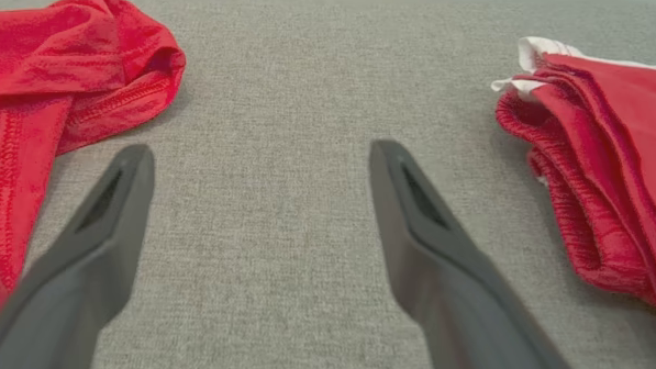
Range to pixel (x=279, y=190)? 23.6 cm
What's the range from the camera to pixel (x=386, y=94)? 28.9 cm
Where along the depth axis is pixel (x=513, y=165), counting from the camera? 26.5 cm
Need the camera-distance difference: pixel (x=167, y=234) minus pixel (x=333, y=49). -10.4 cm
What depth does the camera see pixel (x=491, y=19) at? 36.3 cm
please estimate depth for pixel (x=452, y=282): 8.3 cm
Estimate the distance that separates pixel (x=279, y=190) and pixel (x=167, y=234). 5.2 cm
